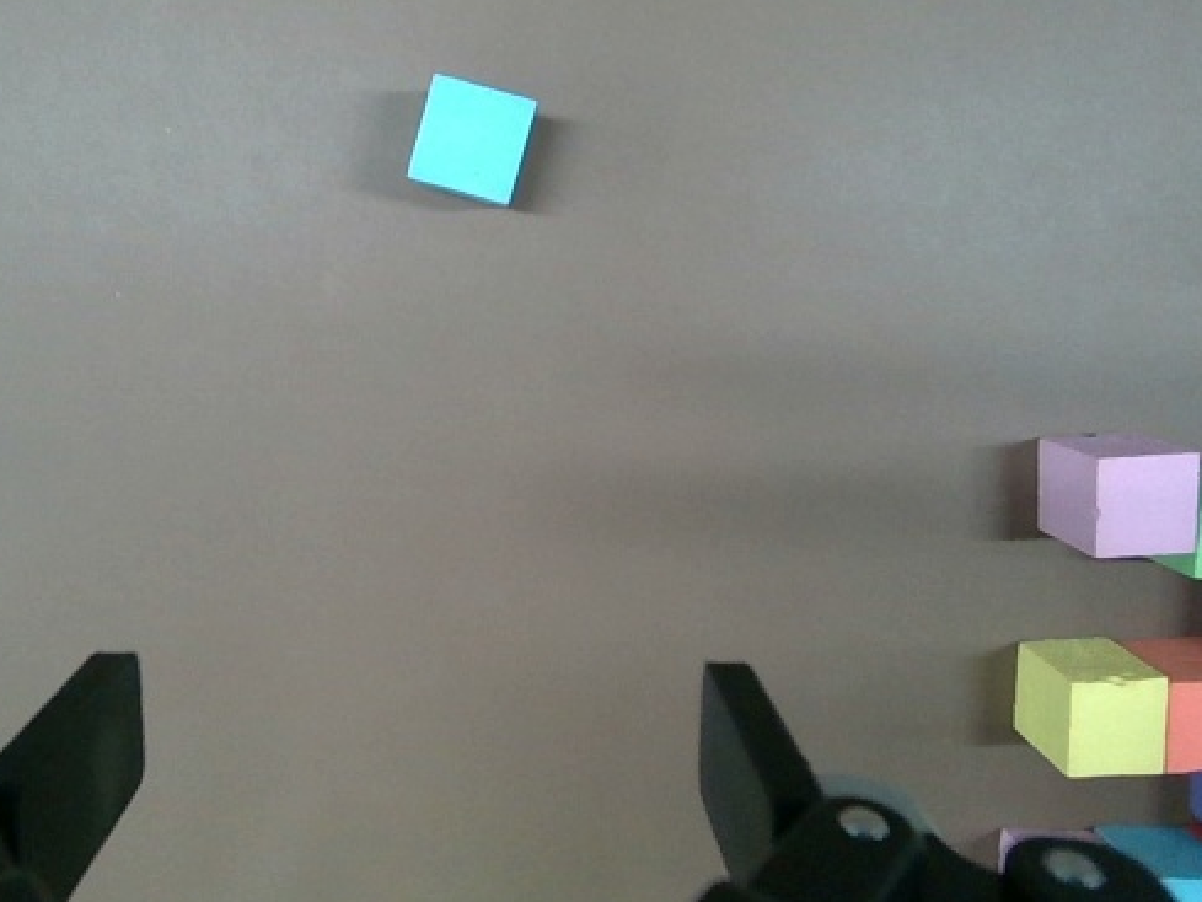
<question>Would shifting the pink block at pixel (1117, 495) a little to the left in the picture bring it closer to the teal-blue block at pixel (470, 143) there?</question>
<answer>Yes</answer>
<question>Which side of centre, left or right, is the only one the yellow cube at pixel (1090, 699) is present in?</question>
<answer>Right</answer>
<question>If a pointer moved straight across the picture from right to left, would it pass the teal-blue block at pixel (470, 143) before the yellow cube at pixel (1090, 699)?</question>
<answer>No</answer>
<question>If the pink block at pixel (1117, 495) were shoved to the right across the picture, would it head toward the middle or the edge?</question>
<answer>The edge</answer>
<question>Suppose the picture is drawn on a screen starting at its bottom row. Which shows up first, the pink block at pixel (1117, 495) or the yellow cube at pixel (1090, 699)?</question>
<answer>The yellow cube</answer>
